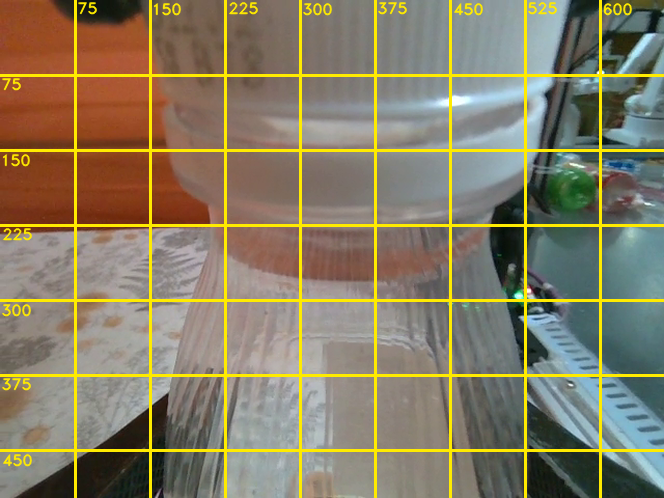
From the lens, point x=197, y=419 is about 2.7 inches away.
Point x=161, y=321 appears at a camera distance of 16.6 inches.
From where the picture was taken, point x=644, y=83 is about 41.4 inches away.
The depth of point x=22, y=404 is 12.6 inches.
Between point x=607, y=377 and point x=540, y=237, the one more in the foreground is point x=607, y=377.
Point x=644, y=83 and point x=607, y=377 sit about 41.7 inches from each other.
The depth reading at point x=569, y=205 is 27.3 inches.
